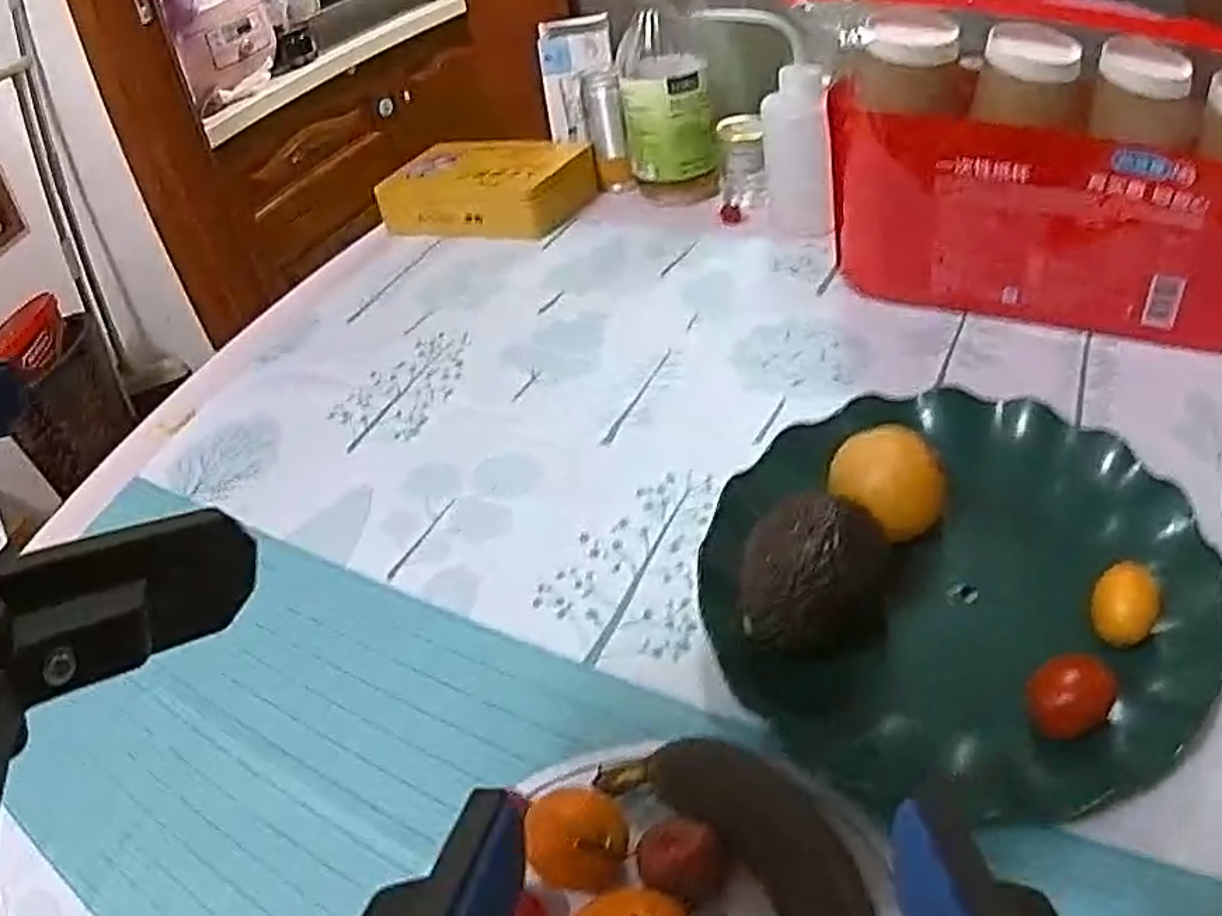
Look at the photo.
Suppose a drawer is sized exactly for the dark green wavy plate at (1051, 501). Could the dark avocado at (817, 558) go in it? Yes
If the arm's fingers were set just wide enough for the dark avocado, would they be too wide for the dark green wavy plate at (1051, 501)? No
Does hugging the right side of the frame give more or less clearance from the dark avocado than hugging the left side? Less
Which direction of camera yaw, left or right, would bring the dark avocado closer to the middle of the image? Right
